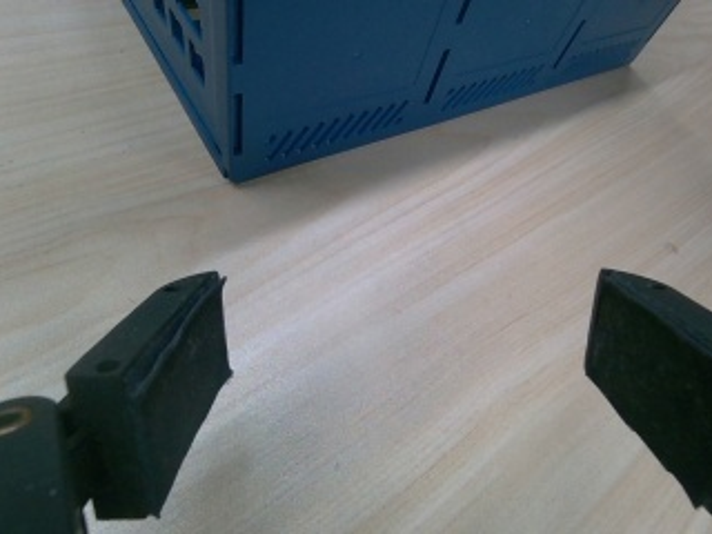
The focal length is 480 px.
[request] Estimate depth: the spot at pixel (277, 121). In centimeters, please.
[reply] ~15.9 cm
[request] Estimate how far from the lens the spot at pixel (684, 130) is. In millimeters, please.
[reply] ~260 mm
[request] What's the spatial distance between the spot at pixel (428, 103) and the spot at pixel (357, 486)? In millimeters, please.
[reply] ~147 mm
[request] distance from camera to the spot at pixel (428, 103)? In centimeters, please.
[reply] ~19.9 cm
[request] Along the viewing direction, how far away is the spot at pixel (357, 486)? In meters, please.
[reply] ~0.133 m
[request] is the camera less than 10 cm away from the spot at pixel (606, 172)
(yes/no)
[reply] no
